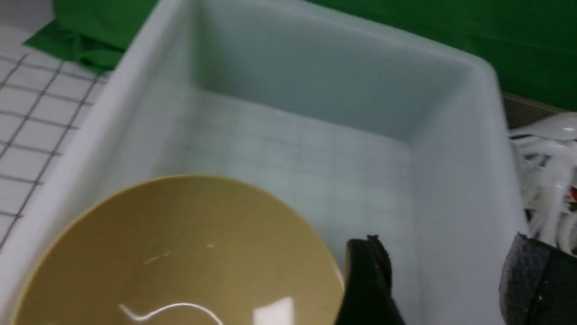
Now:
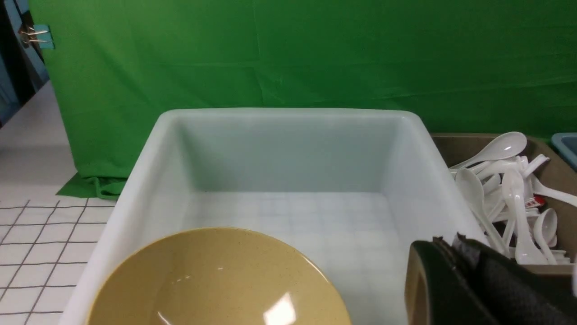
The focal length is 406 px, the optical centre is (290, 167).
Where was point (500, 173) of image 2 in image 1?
[546, 155]
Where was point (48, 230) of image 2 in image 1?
[5, 94]
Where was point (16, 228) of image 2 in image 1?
out of view
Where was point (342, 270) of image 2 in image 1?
[345, 228]
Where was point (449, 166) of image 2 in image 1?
hidden
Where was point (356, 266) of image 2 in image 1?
[361, 227]
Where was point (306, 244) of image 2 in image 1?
[311, 188]
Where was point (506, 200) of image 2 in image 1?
[542, 188]
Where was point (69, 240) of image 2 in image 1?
[30, 115]
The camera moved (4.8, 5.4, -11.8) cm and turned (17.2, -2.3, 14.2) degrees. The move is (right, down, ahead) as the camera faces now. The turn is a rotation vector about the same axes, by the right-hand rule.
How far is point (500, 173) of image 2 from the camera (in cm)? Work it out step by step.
Match in image 1: (546, 155)
Lens distortion: small
Without the rotation = (546, 155) rotated by (-17.2, 2.3, -14.2) degrees = (577, 211)
Disparity in x = 577 - 500 = 77 px
Pixels from centre = 577 - 290 = 287 px
Depth = (focal length · move right - pixels from centre · move ahead) / disparity = (406 · 4.8 - 287 · (-11.8)) / 77 = (1948.8 - (-3386.6)) / 77 = 5335.4 / 77 = 69.3 cm
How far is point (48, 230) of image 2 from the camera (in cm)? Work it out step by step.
Match in image 1: (5, 94)
Lens distortion: small
Without the rotation = (5, 94) rotated by (-17.2, 2.3, -14.2) degrees = (30, 286)
Disparity in y = 286 - 230 = 56 px
Pixels from centre = 286 - 167 = 119 px
Depth = (focal length · move down - pixels from centre · move ahead) / disparity = (406 · 5.4 - 119 · (-11.8)) / 56 = (2192.4 - (-1404.2)) / 56 = 3596.6 / 56 = 64.2 cm
